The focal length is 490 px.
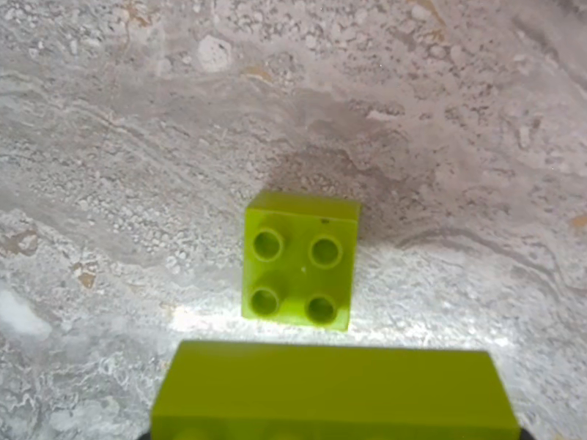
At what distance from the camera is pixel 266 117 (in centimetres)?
15.1

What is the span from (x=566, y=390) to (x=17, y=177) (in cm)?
19.2

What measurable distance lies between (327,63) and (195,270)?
7.7cm

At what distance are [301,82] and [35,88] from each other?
8.6cm

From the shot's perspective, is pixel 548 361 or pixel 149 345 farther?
pixel 149 345

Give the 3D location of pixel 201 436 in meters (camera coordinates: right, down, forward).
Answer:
(-0.015, 0.034, 0.089)

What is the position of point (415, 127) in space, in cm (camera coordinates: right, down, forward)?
(3.7, -2.6, 14.3)

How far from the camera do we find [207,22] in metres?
0.145

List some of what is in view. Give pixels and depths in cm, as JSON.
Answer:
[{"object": "long lime green brick", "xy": [334, 393], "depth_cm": 9.2}, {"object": "small green brick", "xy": [299, 269], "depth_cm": 14.1}]

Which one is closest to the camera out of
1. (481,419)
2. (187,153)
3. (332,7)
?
(481,419)

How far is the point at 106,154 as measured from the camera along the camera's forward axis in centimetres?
16.3

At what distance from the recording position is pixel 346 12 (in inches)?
5.42

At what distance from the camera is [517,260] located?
0.490 feet

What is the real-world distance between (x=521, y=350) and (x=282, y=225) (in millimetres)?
87

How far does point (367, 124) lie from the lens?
146mm

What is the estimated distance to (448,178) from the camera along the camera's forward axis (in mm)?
146

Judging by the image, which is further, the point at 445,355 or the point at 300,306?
the point at 300,306

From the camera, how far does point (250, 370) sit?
97 millimetres
